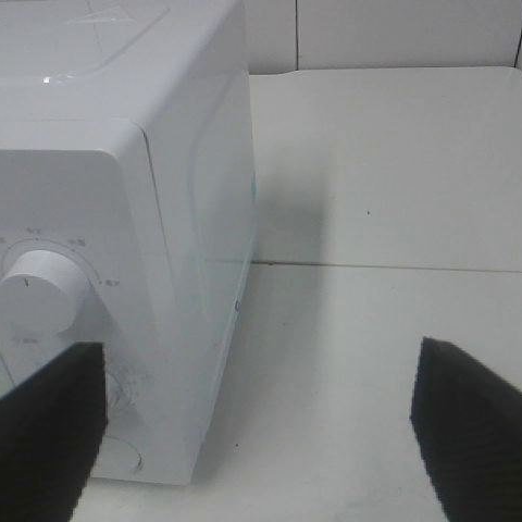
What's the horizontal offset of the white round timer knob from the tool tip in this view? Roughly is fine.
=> Left by 93 millimetres
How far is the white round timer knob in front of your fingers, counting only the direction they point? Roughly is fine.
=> Roughly 120 millimetres
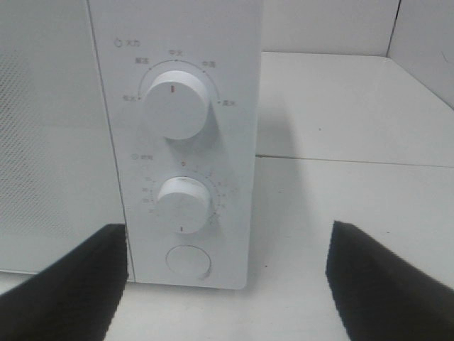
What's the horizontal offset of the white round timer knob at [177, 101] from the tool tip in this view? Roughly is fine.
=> Left by 26 millimetres
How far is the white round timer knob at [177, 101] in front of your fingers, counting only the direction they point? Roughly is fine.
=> Roughly 96 millimetres
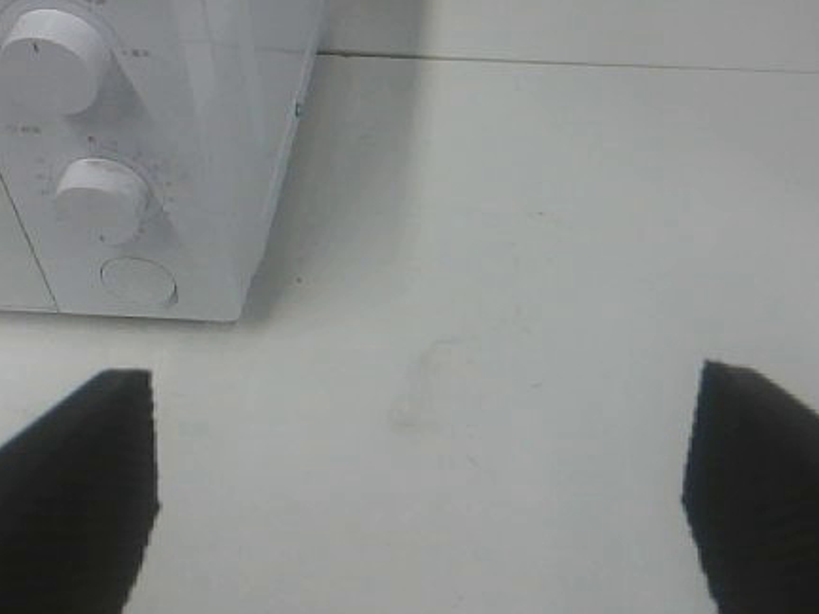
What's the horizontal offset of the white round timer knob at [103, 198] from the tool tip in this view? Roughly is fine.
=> Left by 126 millimetres
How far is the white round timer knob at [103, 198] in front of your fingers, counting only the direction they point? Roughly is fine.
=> Roughly 267 millimetres
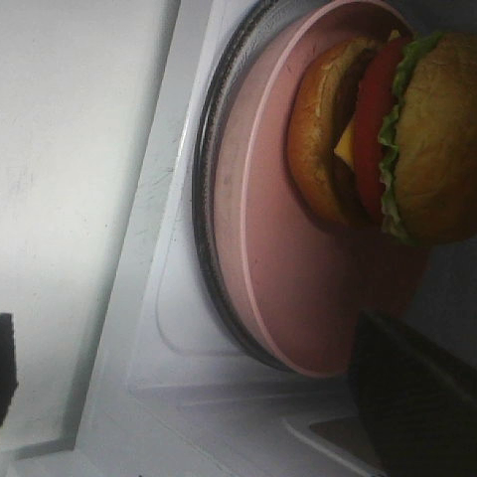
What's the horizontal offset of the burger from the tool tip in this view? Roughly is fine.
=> Right by 103 millimetres
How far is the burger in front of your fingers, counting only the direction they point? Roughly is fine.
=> Roughly 134 millimetres
